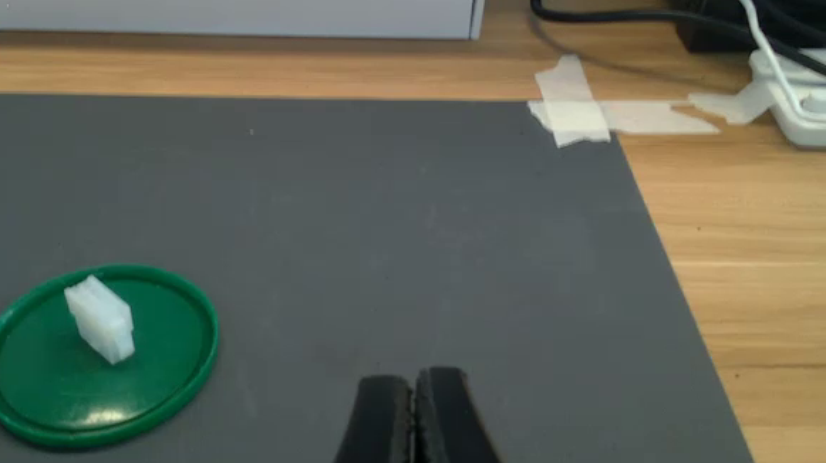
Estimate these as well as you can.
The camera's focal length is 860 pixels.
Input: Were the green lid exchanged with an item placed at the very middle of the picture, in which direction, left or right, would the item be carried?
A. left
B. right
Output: A
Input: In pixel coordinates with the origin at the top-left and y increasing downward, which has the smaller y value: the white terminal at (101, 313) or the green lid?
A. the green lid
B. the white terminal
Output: B
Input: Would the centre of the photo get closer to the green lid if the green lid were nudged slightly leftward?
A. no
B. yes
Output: A
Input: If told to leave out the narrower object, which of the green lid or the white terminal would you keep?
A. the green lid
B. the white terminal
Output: A
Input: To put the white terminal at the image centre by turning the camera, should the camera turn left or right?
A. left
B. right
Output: A
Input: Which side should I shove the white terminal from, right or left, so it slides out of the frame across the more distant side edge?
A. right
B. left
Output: B
